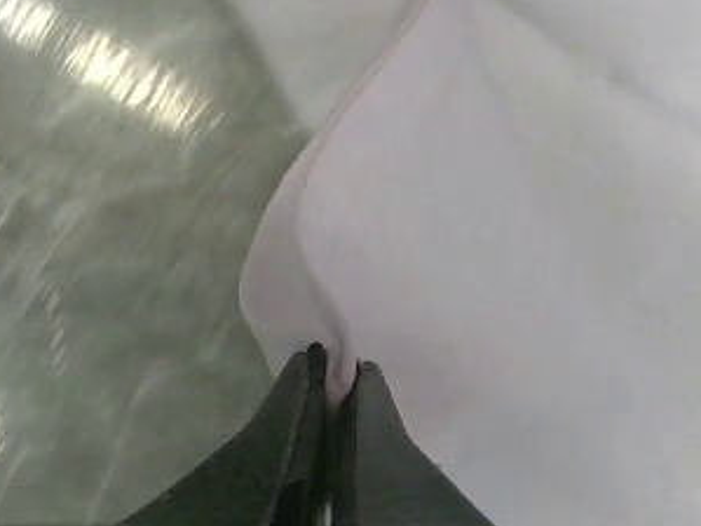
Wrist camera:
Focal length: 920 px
depth reading for the white cloth @ <685, 217> (cm): 26.9
the surface at <221, 268> or the surface at <287, 524> farther away: surface at <221, 268>
distant one of the surface at <148, 158>, the surface at <692, 257>: surface at <692, 257>
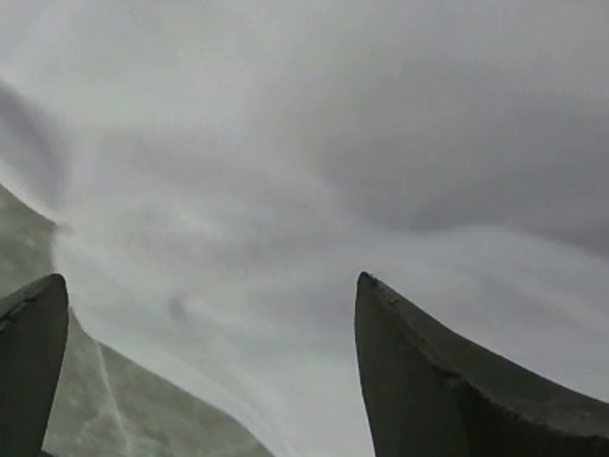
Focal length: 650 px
depth reading for the white cloth @ <267, 67> (cm): 17.7
the surface at <374, 300> or the surface at <195, 425> farther away: surface at <195, 425>
distant one of the surface at <531, 104>, the surface at <143, 151>: surface at <143, 151>
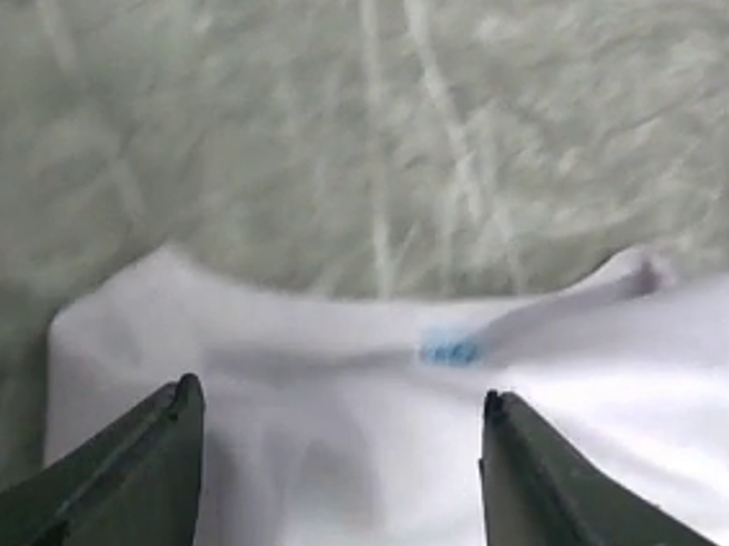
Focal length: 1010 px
depth reading for the surface at <1, 29> (cm): 19.5
distant one of the surface at <642, 287>, the surface at <320, 377>: surface at <642, 287>
